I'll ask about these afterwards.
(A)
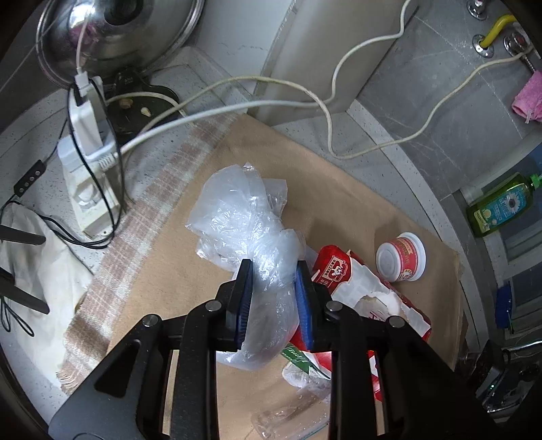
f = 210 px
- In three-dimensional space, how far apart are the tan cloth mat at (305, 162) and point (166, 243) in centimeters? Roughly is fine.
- 21 centimeters
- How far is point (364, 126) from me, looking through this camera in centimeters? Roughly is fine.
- 44 centimeters
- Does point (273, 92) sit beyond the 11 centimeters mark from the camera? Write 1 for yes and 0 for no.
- 1
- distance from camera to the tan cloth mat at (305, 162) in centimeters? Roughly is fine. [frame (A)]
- 30 centimeters
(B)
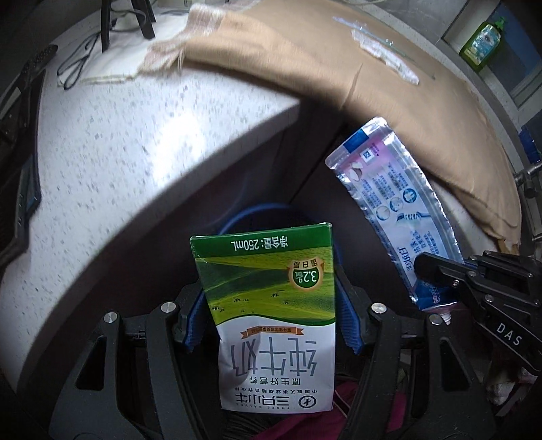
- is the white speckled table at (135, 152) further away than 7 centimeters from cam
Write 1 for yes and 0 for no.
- 1
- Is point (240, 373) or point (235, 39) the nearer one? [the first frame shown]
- point (240, 373)
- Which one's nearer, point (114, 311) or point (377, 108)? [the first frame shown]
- point (114, 311)
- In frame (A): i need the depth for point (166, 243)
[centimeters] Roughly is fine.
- 19 centimeters
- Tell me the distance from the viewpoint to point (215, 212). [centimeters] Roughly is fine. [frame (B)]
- 28 centimeters
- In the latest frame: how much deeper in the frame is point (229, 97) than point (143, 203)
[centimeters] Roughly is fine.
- 3 centimeters
